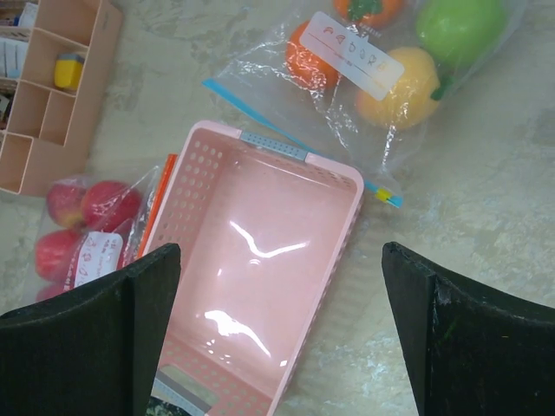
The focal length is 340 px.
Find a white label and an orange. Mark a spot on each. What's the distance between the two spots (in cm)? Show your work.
White label: pixel (368, 67), depth ≈ 34.2 cm
Orange: pixel (313, 74), depth ≈ 38.1 cm
Difference in the image plane ≈ 5.3 cm
Depth difference = 38.1 - 34.2 = 3.9 cm
Straight-line distance = √(difference in the image plane² + depth difference²) = √(5.3² + 3.9²) = 6.6 cm
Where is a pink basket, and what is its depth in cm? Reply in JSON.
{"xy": [258, 211], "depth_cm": 44.2}
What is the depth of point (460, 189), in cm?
36.4
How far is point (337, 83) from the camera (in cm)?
37.6
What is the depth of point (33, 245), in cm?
58.5
